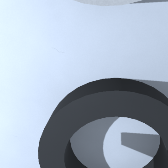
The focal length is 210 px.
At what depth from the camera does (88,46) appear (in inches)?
5.69

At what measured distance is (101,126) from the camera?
167mm

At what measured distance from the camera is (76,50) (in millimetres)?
146

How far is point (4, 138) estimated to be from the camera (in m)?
0.182

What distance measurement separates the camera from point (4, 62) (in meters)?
0.157

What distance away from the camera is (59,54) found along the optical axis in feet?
0.489

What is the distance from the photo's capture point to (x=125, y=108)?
13.1 centimetres

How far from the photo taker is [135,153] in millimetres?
173

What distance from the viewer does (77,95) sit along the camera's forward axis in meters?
0.140
